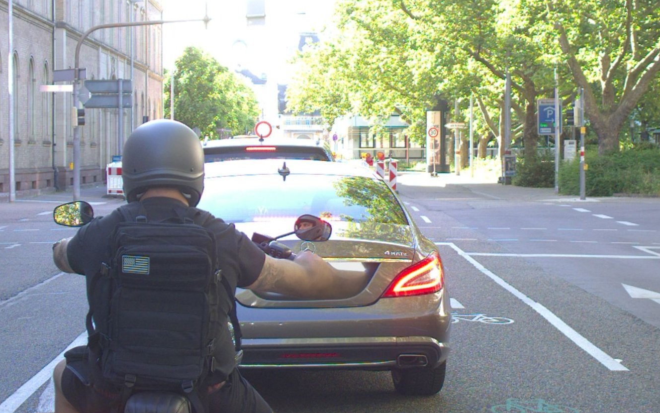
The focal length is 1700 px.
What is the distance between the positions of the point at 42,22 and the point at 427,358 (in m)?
47.1

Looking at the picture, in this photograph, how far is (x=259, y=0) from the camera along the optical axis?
51.7m

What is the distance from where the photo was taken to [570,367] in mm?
11990

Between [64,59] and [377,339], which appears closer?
[377,339]

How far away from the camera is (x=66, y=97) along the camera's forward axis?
59.9 meters

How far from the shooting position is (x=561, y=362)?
1229 cm

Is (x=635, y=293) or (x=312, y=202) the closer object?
(x=312, y=202)

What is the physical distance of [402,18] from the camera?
77707 mm

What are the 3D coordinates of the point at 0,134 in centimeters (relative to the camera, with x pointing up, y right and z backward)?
(203, -934, -4826)

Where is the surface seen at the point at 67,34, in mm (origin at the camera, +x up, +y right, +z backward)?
(6058, -9290, -60168)

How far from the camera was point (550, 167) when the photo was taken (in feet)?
234

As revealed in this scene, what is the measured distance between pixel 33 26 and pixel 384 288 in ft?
148

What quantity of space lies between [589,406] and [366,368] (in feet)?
5.43

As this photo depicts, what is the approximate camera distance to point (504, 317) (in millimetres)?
15544

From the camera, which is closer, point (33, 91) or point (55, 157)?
point (33, 91)

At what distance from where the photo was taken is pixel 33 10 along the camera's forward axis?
174 feet

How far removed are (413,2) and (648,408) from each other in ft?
219

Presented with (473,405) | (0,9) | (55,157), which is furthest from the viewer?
(55,157)

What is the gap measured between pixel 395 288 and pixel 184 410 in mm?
4562

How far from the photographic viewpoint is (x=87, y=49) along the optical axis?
206 ft

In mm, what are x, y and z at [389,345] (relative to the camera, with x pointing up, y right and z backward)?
(-752, 326, -9325)

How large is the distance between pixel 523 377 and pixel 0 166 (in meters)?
38.4

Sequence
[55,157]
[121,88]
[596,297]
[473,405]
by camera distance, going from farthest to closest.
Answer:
[121,88]
[55,157]
[596,297]
[473,405]
